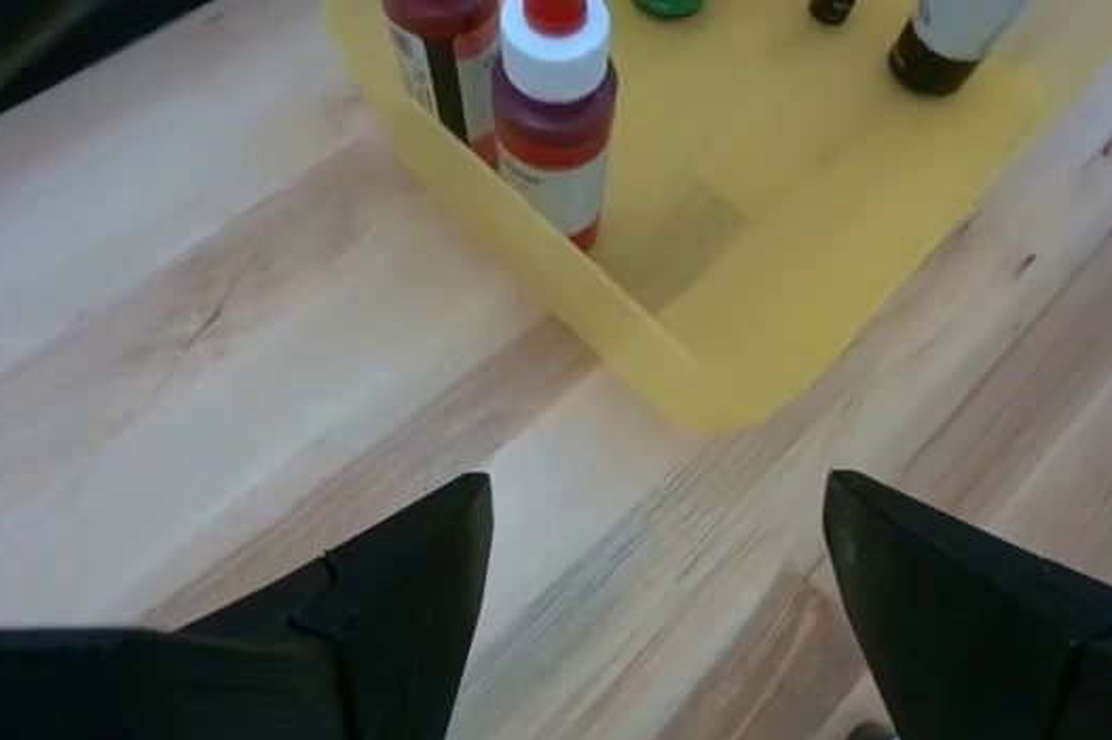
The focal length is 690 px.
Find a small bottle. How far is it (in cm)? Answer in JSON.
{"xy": [557, 72], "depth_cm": 16.2}
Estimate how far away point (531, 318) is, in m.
0.245
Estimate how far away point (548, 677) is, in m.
0.207
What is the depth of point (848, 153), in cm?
27.9
